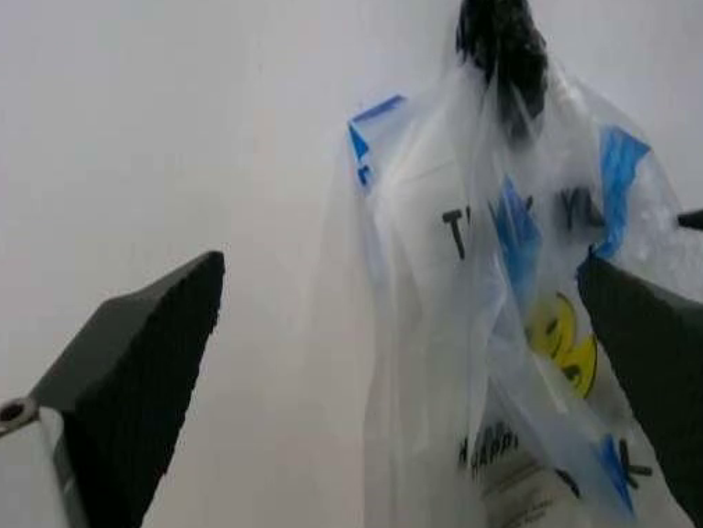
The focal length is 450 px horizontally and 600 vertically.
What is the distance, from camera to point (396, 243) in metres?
0.341

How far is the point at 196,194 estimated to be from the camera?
1.258 feet

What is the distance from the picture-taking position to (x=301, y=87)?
397 mm

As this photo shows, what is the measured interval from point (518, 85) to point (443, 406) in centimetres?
22.0

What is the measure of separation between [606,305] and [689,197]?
50.4cm

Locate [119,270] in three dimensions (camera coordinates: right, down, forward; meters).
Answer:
(-0.191, 0.004, 0.373)

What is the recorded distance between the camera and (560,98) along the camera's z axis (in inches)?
16.43

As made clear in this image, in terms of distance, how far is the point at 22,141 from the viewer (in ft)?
1.154

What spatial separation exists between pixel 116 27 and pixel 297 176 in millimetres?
167

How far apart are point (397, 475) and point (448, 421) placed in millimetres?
55

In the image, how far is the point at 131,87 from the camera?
36.7 cm

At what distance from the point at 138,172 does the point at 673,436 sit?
14.94 inches

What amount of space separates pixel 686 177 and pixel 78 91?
609 mm

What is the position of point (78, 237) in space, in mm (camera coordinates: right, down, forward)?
(-219, -16, 365)

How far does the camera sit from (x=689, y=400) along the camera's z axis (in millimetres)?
85

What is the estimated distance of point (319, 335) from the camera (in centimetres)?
41.4

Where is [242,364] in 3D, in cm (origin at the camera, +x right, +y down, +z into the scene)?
(-9.6, 6.6, 40.0)

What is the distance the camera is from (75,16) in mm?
354
